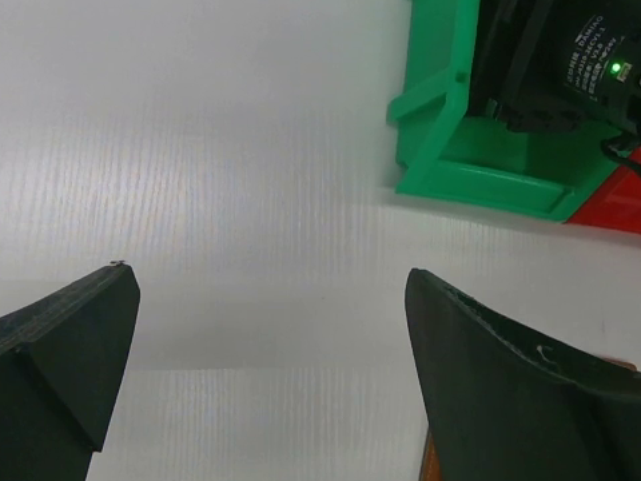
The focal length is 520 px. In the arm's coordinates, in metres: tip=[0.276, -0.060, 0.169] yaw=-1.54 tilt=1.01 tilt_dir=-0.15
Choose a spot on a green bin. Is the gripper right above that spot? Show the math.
Green bin: at (556, 173)
Going straight down, the gripper lands at: (205, 270)
Error right in the image ≈ 0.219 m
Error up in the image ≈ 0.063 m
Image right, in the arm's axes = (cos(yaw), sin(yaw)) = (cos(-1.54), sin(-1.54)) = (0.031, -1.000)
Image up, in the arm's axes = (-sin(yaw), cos(yaw)) = (1.000, 0.031)
Move = error right × image right + error up × image up = 0.219 × (0.031, -1.000) + 0.063 × (1.000, 0.031) = (0.070, -0.217) m
Target = tip + move = (0.276, -0.060) + (0.070, -0.217) = (0.346, -0.277) m
Distance to move = √(0.070² + (-0.217)²) = 0.228 m
Lined up (within 0.02 m)? 0.228 ≥ 0.02, so no
